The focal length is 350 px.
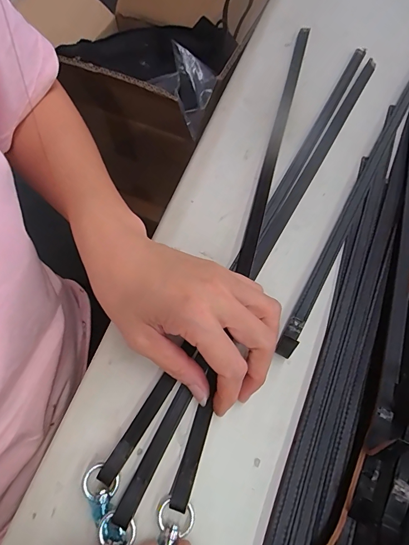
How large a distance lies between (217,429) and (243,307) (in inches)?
3.44

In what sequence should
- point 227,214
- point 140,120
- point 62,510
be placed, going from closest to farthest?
point 62,510, point 227,214, point 140,120

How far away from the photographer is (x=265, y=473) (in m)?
0.235

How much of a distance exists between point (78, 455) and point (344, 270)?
0.791ft

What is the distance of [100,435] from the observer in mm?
236

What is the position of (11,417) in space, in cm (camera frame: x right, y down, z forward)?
(-15.3, 11.5, 27.0)

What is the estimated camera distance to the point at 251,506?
22.5cm

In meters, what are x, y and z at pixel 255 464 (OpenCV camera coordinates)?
(0.034, 0.129, 0.236)

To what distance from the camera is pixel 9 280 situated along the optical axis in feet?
0.741

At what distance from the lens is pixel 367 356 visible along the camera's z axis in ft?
0.853

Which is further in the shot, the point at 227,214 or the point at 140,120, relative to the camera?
the point at 140,120

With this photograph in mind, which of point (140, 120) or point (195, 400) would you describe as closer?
point (195, 400)

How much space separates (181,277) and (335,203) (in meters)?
0.173

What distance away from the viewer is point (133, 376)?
253 millimetres

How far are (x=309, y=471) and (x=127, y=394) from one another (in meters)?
0.131

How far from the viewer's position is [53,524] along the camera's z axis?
215mm

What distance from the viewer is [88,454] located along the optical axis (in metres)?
0.231

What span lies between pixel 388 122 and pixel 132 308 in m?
0.312

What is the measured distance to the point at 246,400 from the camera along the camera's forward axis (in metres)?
0.243

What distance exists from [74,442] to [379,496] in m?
0.198

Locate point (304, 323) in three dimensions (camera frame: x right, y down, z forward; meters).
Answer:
(0.074, 0.039, 0.266)

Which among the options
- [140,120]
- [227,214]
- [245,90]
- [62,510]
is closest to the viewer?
[62,510]

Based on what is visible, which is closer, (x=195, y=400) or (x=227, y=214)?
(x=195, y=400)
